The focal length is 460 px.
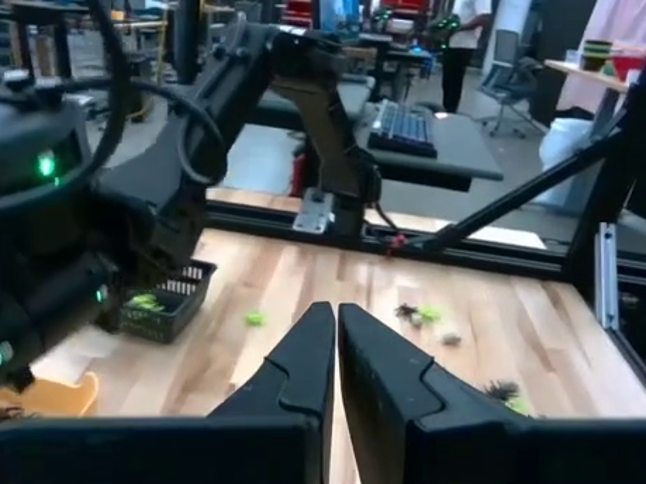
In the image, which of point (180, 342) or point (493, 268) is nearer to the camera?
point (180, 342)

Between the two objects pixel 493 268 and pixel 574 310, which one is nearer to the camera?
pixel 574 310

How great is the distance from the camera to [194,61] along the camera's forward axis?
104.6 cm

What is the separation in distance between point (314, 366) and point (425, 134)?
108.7cm

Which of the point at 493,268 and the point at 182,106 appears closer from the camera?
the point at 182,106

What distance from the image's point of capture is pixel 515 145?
437.5cm

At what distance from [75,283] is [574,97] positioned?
4552mm

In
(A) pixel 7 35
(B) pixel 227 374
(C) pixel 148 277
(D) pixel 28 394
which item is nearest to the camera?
(C) pixel 148 277

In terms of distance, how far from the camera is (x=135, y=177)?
0.28 meters

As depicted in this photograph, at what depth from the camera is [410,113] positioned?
1.29m

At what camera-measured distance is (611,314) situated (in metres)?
0.63

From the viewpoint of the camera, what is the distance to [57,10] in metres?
3.56

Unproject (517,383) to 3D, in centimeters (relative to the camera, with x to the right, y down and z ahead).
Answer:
(20.9, 15.3, 50.5)

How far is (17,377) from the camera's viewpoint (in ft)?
0.71

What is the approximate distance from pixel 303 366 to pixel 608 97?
3.33m

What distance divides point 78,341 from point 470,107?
5.22 metres

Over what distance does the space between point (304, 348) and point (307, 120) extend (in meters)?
0.47

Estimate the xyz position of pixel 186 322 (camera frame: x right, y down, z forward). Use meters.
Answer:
(-0.157, 0.093, 0.514)

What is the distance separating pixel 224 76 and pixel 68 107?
6.27 inches

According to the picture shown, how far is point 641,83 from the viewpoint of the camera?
0.59m

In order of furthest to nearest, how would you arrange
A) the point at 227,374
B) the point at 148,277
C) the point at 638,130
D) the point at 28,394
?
the point at 638,130 → the point at 227,374 → the point at 28,394 → the point at 148,277

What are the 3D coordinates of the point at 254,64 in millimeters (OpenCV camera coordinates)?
(-56, -144, 366)

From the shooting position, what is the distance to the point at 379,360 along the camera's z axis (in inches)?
3.01
